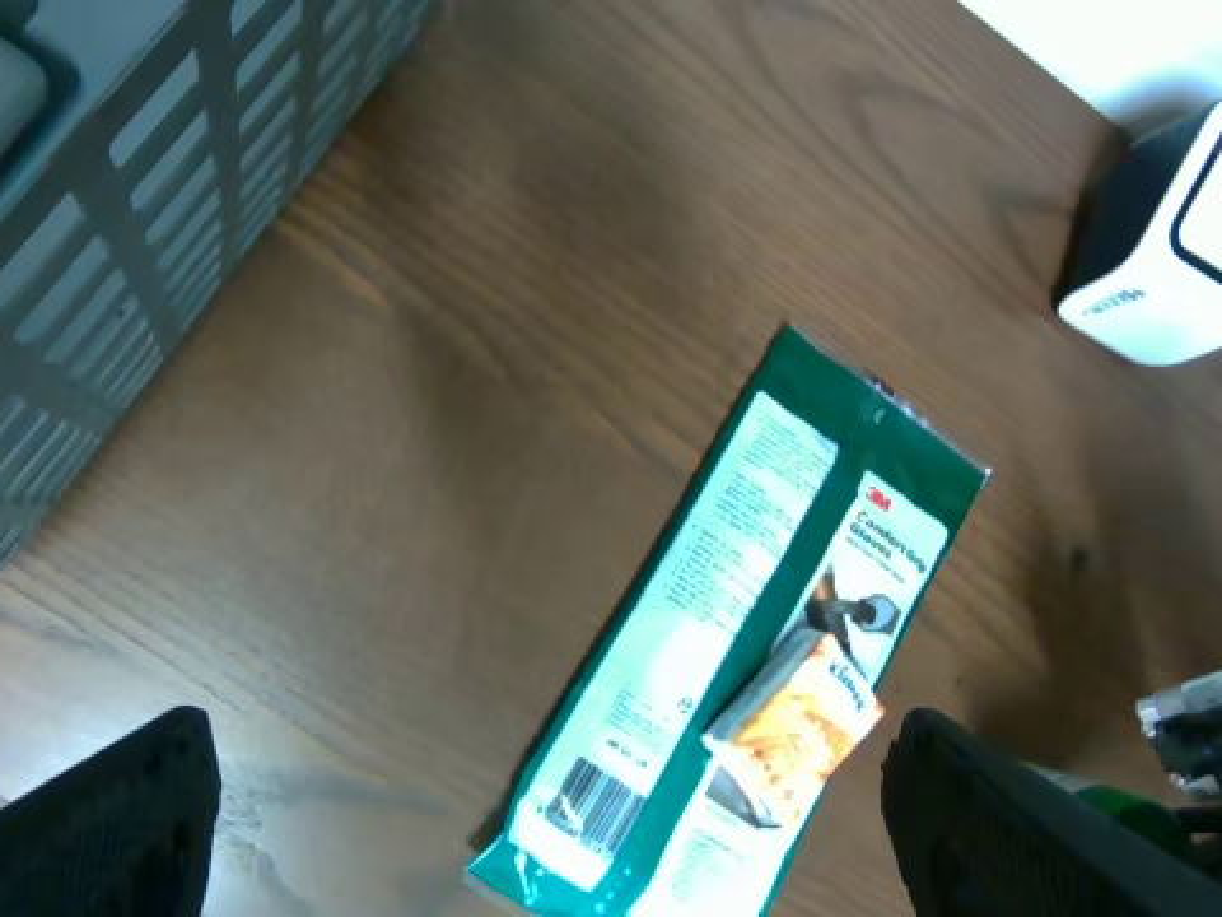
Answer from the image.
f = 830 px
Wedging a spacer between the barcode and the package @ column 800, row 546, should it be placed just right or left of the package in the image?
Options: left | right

left

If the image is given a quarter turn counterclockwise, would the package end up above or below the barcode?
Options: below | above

above

